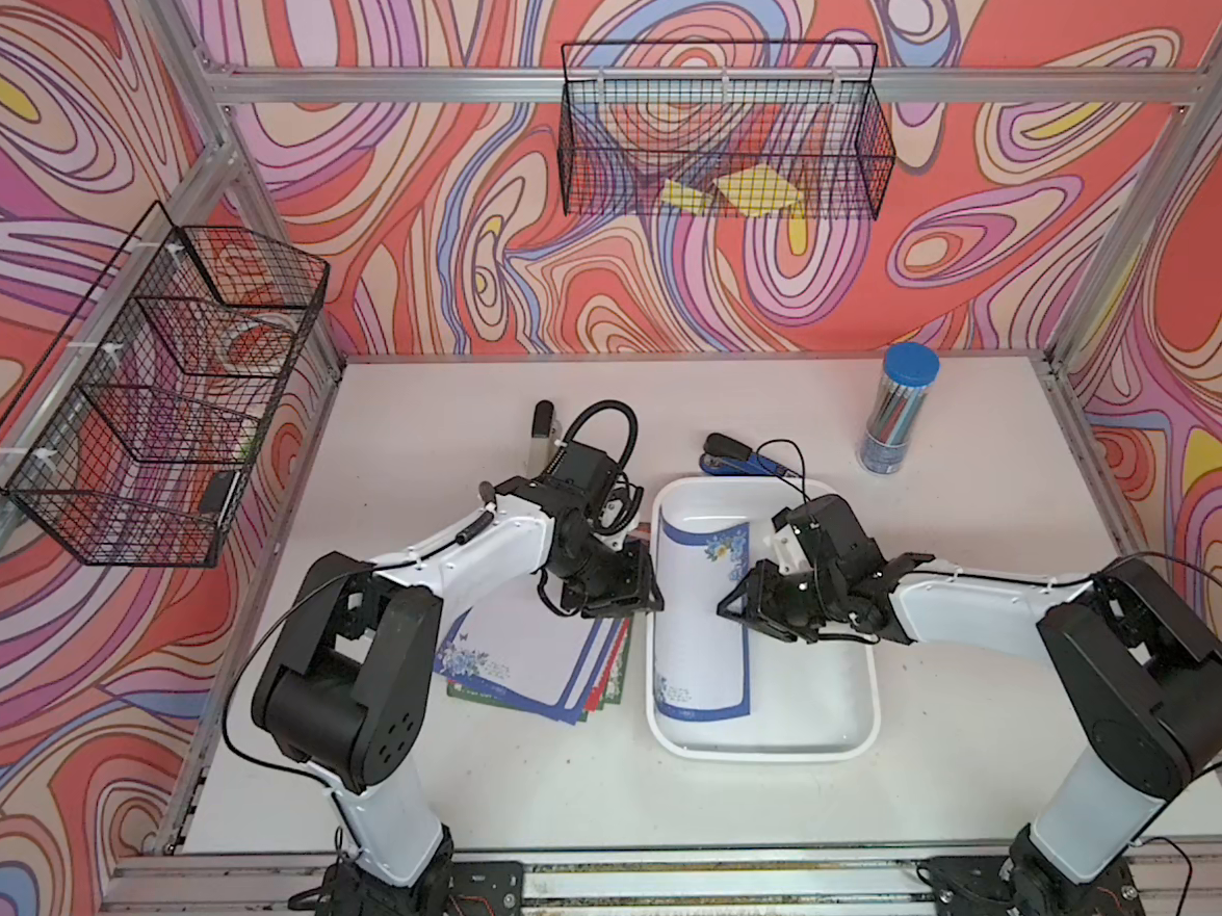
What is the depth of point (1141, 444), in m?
1.073
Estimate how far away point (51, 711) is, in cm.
70.1
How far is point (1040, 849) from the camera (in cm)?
65.1
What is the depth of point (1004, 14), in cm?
86.9
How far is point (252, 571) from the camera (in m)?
1.034
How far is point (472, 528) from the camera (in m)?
0.588
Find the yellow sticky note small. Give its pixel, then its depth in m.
(694, 202), 0.850 m
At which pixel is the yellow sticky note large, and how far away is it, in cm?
(757, 190), 92.5 cm
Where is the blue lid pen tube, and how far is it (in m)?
(911, 369), 0.949 m
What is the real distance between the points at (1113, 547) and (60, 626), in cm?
121.3
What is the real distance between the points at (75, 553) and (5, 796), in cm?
20.6
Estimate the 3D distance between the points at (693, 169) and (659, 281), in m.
0.195
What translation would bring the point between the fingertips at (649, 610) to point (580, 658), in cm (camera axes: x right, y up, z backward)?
-8.2, -6.1, -1.5
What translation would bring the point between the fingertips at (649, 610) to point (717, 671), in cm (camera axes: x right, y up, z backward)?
7.8, -6.6, 1.6
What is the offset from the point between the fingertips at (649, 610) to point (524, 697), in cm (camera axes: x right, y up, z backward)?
-14.3, -9.5, 1.7
